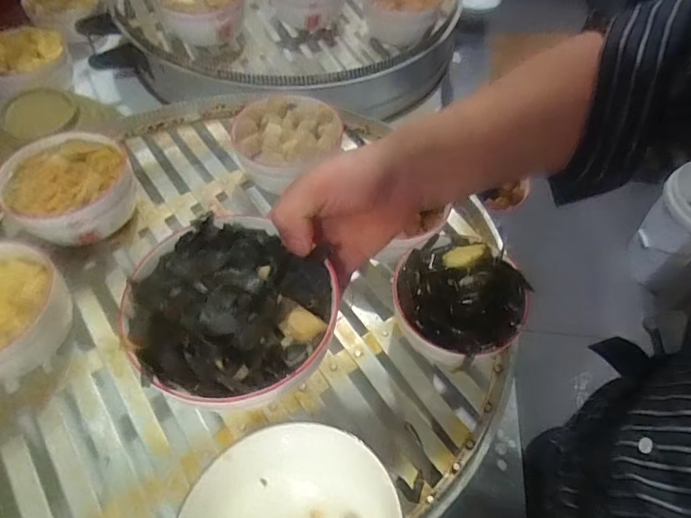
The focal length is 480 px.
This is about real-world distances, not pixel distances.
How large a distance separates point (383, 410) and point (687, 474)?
0.255 metres

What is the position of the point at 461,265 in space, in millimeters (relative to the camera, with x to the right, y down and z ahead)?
(109, 6, 447)

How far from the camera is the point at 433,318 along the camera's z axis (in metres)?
0.424

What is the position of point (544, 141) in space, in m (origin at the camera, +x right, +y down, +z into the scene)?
(0.148, -0.087, 0.351)

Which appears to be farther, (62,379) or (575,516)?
(62,379)

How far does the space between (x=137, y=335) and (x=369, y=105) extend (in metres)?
0.637

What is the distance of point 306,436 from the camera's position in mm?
322

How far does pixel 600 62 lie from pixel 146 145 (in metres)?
0.572

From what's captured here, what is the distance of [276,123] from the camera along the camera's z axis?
596 mm

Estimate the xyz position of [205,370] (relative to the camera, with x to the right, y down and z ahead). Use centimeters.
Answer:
(-7.9, 6.4, 28.2)

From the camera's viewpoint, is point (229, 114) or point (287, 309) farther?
point (229, 114)

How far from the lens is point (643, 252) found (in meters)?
1.544

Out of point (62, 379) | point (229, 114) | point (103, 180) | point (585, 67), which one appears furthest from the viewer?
point (229, 114)

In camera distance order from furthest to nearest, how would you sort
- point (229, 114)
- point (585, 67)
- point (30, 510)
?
point (229, 114)
point (30, 510)
point (585, 67)

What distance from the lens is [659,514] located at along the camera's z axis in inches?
11.46

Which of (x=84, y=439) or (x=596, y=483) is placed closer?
(x=596, y=483)

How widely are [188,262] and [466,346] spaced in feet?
0.790

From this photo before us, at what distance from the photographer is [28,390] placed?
48.6 cm

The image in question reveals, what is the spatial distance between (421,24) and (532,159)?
1.700 ft

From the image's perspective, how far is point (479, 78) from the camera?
3.630 feet

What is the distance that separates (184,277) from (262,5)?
781 mm

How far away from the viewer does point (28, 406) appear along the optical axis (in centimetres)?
47.6

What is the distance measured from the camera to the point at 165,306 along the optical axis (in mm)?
291
